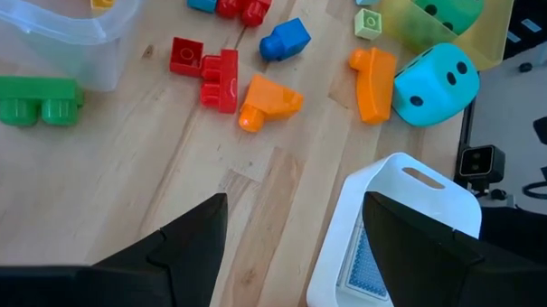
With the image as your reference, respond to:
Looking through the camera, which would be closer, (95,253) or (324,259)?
(95,253)

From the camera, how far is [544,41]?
25.51 inches

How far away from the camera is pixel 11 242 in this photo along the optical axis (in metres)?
0.248

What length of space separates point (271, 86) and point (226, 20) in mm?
110

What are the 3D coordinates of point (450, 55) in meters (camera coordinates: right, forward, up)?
(0.223, 0.367, 0.124)

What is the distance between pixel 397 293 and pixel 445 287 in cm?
2.2

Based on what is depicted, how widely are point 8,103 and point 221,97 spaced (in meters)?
0.182

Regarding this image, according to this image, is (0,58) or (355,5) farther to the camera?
(355,5)

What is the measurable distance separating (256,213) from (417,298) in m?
0.257

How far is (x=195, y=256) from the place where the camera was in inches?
2.90

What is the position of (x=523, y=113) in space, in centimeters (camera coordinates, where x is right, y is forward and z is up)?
(171.1, 199.5, 27.5)

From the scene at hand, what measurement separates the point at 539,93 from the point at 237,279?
270.9 centimetres

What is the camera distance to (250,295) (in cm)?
30.5

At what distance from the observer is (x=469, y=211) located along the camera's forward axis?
34.5cm

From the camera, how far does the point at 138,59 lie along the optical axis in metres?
0.314

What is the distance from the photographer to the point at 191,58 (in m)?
0.313

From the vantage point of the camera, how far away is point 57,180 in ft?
0.877

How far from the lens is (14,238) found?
24.9 cm

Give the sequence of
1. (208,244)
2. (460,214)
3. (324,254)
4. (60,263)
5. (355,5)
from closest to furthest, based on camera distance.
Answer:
1. (208,244)
2. (60,263)
3. (324,254)
4. (460,214)
5. (355,5)

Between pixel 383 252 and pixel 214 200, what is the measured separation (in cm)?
5.7

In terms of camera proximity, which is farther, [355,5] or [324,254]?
[355,5]

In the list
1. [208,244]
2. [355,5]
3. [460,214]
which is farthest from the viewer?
[355,5]

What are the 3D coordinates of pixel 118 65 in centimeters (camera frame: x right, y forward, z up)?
(-16.2, 30.2, 9.2)
